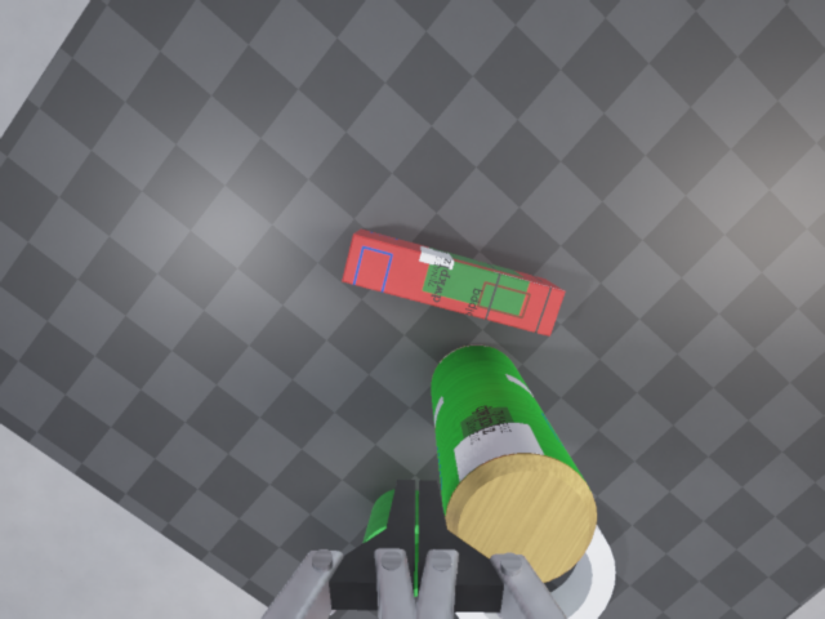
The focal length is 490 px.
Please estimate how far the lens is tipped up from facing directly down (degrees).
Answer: about 13°
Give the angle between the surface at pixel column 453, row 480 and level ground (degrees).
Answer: about 90°
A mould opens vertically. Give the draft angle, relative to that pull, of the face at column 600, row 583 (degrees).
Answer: about 90°
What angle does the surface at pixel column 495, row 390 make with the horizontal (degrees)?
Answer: about 90°
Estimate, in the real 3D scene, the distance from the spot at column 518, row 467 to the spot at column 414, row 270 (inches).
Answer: about 4.4 inches
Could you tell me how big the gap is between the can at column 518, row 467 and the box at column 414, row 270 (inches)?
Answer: about 0.9 inches
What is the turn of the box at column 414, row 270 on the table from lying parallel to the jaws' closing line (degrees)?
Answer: about 15°
